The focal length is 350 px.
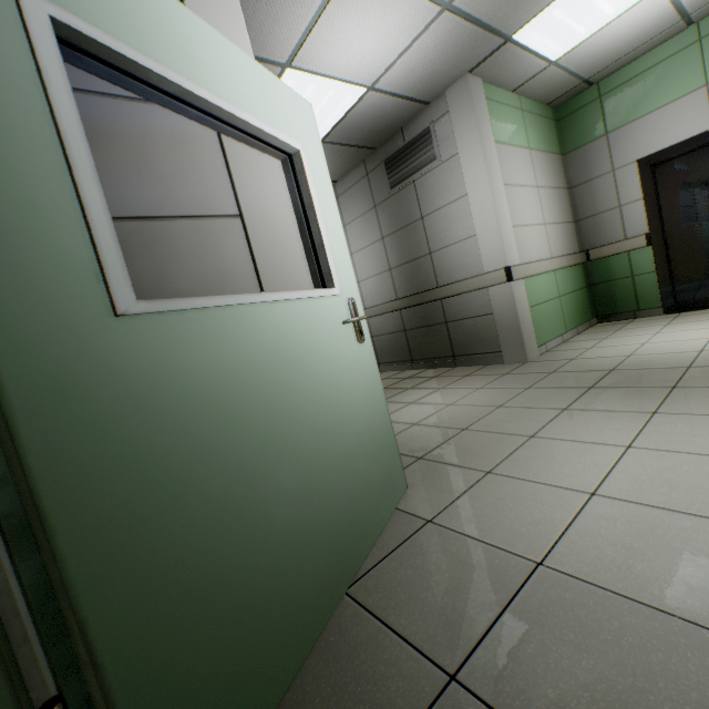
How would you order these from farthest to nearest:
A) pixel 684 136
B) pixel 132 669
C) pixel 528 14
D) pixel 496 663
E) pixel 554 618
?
pixel 684 136
pixel 528 14
pixel 554 618
pixel 496 663
pixel 132 669

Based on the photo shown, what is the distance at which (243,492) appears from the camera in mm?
969

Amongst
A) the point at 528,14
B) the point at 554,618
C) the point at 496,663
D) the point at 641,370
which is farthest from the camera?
the point at 528,14

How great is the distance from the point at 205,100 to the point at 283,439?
109 centimetres

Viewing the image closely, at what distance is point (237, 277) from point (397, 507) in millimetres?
1392

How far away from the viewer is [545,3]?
317cm

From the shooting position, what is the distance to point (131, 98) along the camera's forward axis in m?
1.49

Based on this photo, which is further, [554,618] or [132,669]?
[554,618]

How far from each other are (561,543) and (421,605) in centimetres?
56

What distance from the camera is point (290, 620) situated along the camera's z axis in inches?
40.7

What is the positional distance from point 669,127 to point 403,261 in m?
3.61

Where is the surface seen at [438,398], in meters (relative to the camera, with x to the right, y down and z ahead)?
(0.86, 0.45, 3.64)

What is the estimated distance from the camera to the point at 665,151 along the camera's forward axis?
176 inches

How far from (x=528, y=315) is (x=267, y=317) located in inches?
155

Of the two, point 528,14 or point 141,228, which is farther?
point 528,14

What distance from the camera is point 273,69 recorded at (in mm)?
3119

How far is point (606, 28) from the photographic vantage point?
3.73 meters

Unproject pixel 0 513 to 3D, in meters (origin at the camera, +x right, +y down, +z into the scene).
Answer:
(-0.60, 0.27, 0.60)

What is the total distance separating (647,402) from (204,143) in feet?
9.70

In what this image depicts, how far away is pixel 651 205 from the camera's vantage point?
471 cm

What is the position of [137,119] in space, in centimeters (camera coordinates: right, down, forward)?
(-91, -99, 150)

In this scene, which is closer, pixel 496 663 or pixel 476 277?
pixel 496 663

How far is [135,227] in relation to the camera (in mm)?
1458
